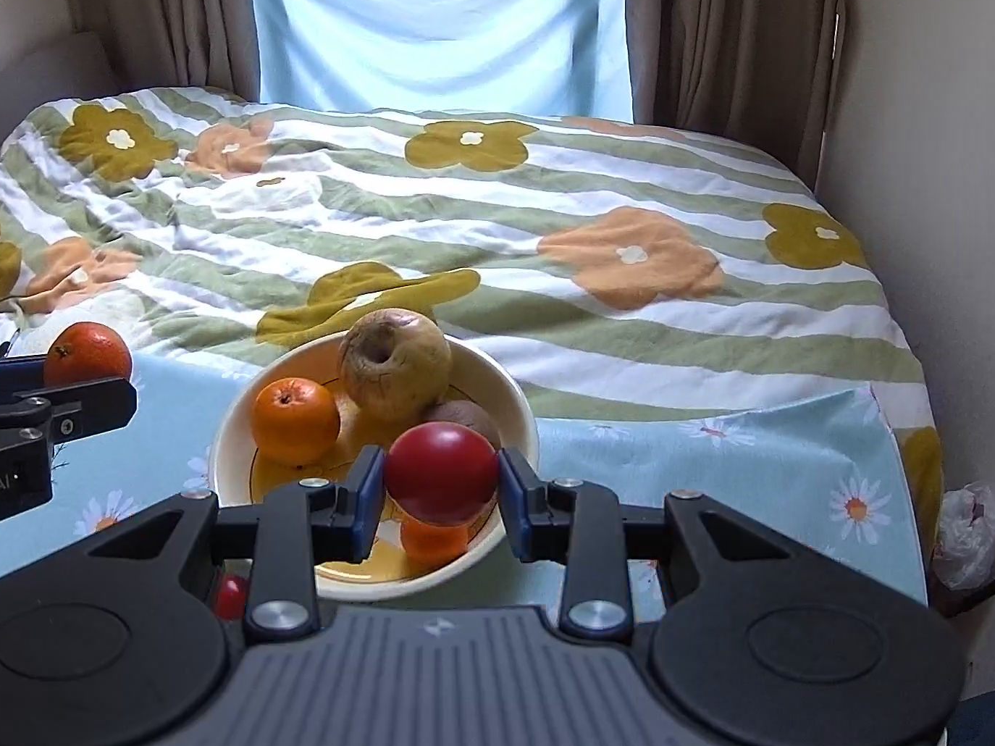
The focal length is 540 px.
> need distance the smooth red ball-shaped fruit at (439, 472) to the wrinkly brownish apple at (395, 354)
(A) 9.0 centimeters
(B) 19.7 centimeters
B
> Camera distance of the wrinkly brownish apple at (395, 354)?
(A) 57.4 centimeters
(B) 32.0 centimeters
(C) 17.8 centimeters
B
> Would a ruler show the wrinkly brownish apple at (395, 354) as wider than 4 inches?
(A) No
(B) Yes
A
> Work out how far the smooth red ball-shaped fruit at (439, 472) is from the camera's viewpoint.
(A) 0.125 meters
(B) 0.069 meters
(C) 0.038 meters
A
